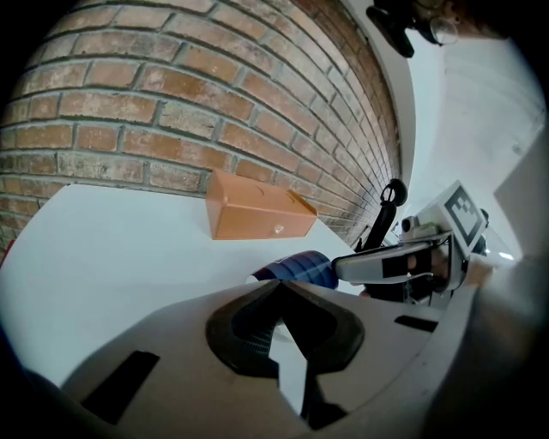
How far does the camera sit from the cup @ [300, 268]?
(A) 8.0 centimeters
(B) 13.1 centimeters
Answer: B
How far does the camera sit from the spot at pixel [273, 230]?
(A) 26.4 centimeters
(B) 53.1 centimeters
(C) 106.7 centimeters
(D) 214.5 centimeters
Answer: A
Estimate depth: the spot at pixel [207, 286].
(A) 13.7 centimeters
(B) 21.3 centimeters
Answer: A
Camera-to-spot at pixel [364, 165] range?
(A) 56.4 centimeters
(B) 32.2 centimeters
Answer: A
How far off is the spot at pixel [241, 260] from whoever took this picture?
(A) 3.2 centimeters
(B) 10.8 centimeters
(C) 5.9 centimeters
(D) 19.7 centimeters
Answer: D
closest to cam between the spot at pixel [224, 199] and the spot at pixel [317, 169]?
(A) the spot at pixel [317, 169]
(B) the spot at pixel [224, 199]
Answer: B
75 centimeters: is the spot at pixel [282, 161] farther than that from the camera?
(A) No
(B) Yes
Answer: A
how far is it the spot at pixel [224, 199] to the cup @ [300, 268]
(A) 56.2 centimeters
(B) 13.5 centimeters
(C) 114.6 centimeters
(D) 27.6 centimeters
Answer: B
